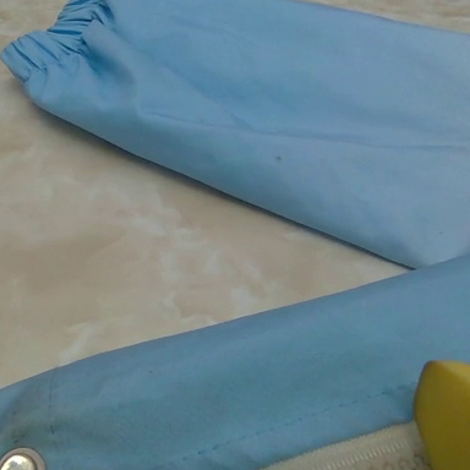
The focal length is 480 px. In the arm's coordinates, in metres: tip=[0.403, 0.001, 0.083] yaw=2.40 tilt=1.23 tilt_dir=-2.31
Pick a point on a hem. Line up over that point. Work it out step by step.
Hem: at (191, 400)
Going straight down, the gripper lands at: (174, 407)
Offset right in the image ~ 0.003 m
Offset up in the image ~ 0.001 m
Image right, in the arm's axes = (cos(yaw), sin(yaw)) = (cos(2.40), sin(2.40)) = (-0.737, 0.675)
Image up, in the arm's axes = (-sin(yaw), cos(yaw)) = (-0.675, -0.737)
Move = offset right * image right + offset up * image up = 0.003 * (-0.737, 0.675) + 0.001 * (-0.675, -0.737) = (-0.003, 0.001) m
New position = tip + move = (0.403, 0.001) + (-0.003, 0.001) = (0.400, 0.002) m
Length of the move = sqrt((-0.003)**2 + 0.001**2) = 0.003 m
Lined up before the move (within 0.02 m)? 0.003 < 0.02, so yes
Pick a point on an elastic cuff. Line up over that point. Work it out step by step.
Elastic cuff: at (52, 32)
Going straight down, the gripper lands at: (174, 407)
Offset right in the image ~ -0.073 m
Offset up in the image ~ 0.235 m
Image right, in the arm's axes = (cos(yaw), sin(yaw)) = (cos(2.40), sin(2.40)) = (-0.737, 0.675)
Image up, in the arm's axes = (-sin(yaw), cos(yaw)) = (-0.675, -0.737)
Move = offset right * image right + offset up * image up = -0.073 * (-0.737, 0.675) + 0.235 * (-0.675, -0.737) = (-0.105, -0.222) m
New position = tip + move = (0.403, 0.001) + (-0.105, -0.222) = (0.298, -0.221) m
Length of the move = sqrt((-0.105)**2 + (-0.222)**2) = 0.246 m
Lined up before the move (within 0.02 m)? 0.246 >= 0.02, so no
